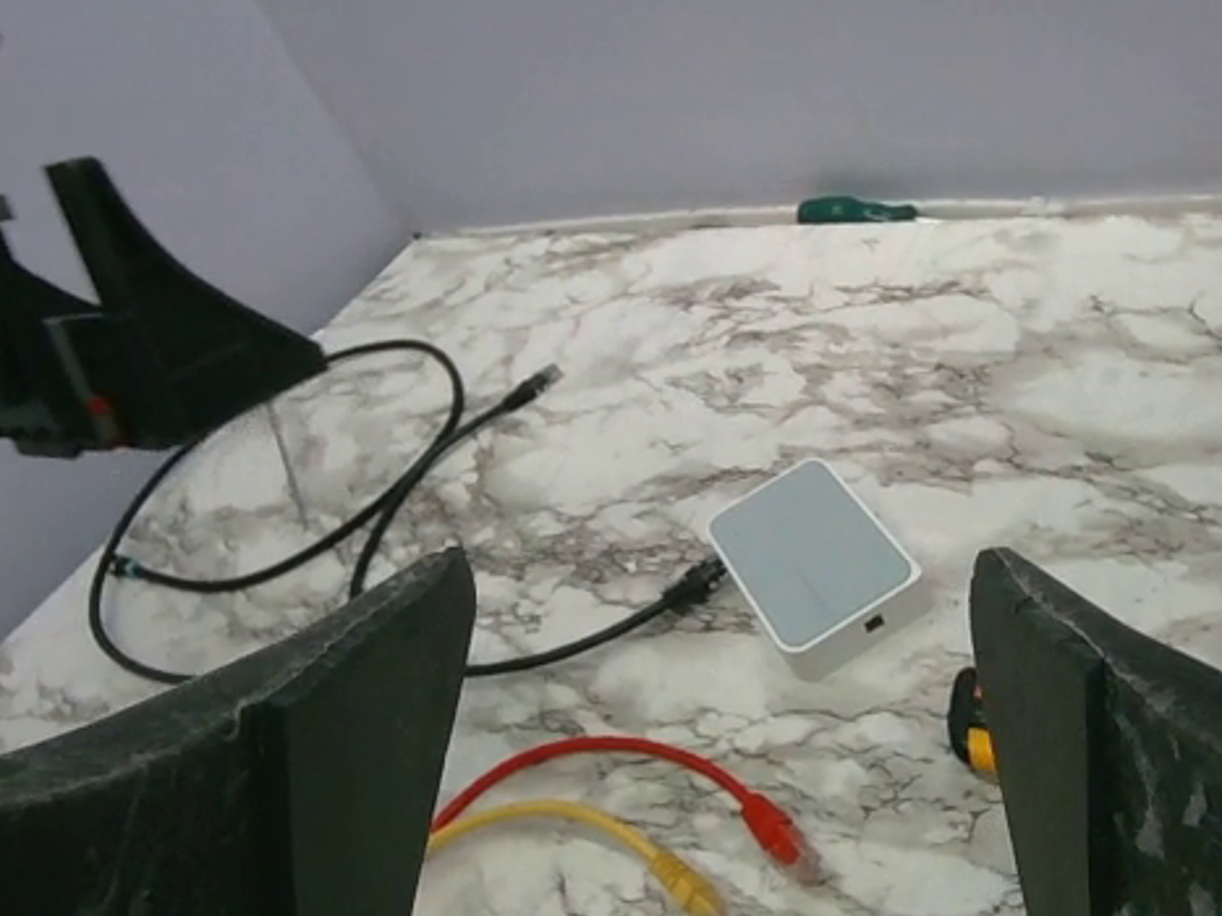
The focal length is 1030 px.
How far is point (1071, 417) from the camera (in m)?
0.504
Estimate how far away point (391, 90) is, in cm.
87.2
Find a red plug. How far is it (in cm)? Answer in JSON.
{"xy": [768, 820], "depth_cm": 38.9}
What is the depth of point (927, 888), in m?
0.362
